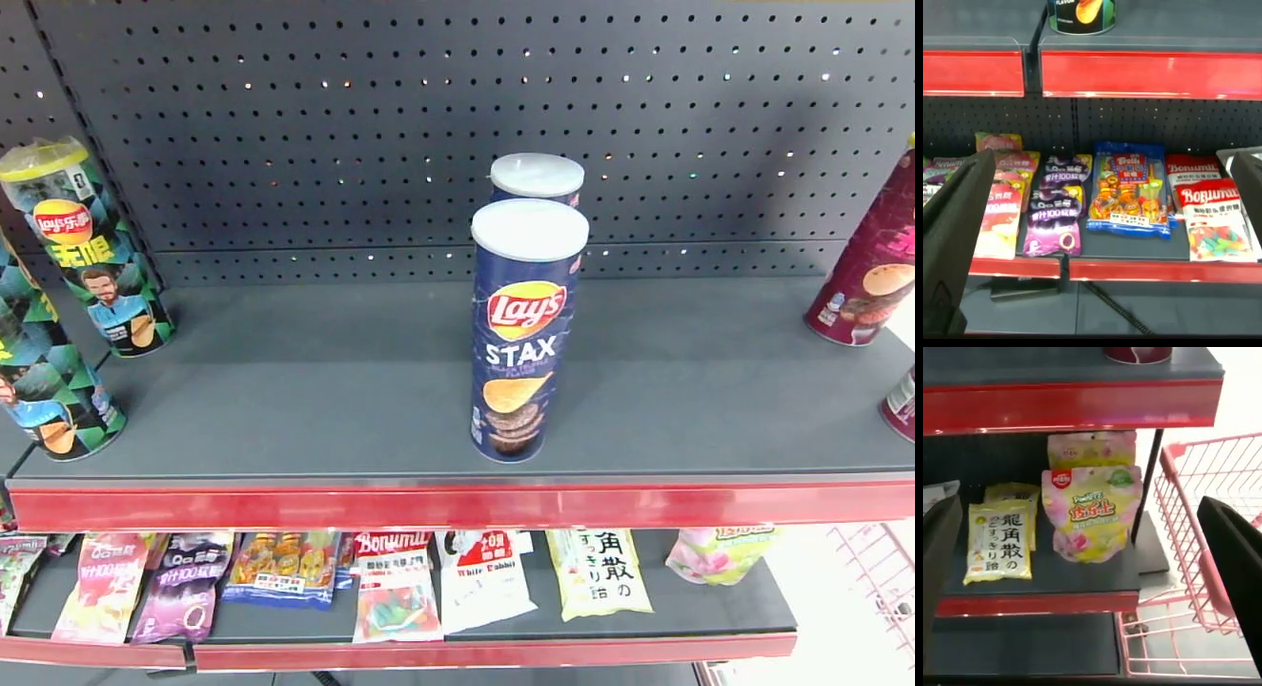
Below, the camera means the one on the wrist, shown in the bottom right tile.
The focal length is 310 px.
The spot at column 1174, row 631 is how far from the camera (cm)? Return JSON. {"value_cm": 106.3}
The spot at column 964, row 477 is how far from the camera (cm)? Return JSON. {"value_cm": 71.0}
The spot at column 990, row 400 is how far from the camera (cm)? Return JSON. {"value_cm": 25.5}
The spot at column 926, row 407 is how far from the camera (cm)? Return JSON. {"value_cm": 25.0}
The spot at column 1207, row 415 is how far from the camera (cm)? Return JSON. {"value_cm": 28.6}
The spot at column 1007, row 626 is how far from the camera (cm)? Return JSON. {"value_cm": 91.5}
